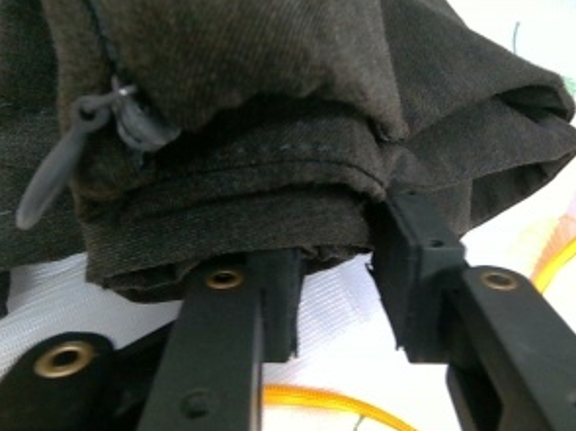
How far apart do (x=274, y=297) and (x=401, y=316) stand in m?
0.025

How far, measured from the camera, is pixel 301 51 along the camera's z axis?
0.224 feet

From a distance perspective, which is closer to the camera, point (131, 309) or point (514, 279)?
point (514, 279)

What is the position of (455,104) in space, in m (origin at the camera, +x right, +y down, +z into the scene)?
(0.044, -0.029, 0.108)

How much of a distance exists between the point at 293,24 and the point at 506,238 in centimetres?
13.8

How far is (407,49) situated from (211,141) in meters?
0.062

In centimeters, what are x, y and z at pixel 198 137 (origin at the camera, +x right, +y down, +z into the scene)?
(-1.6, -1.4, 7.6)

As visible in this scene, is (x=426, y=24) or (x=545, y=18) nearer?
(x=426, y=24)

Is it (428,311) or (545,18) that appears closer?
(428,311)

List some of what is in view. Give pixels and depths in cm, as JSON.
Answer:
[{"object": "folded dark garment", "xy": [286, 100], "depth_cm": 7.7}]

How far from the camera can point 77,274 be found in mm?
131

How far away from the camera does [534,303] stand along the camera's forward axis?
64 mm

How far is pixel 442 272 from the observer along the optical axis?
75 millimetres

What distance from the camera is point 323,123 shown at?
7.7cm

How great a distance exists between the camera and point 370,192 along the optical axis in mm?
84

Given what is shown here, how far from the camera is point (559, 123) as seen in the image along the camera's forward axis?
0.141 metres

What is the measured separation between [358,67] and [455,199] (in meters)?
0.071

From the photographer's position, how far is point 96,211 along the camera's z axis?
0.257 ft
